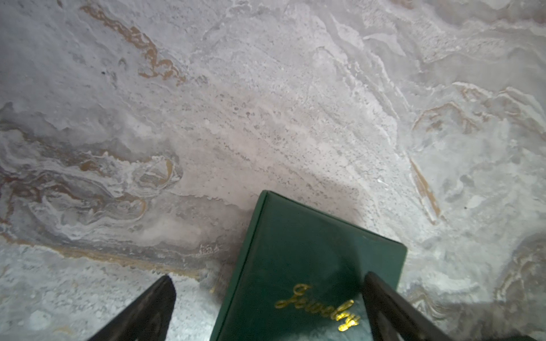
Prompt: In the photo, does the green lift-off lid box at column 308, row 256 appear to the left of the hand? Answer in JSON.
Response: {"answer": false}

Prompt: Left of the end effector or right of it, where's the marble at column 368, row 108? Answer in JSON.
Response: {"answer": "right"}

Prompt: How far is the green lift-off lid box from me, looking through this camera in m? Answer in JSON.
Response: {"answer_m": 0.092}

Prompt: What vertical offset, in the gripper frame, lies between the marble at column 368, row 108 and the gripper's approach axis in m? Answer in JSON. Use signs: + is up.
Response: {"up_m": 0.065}

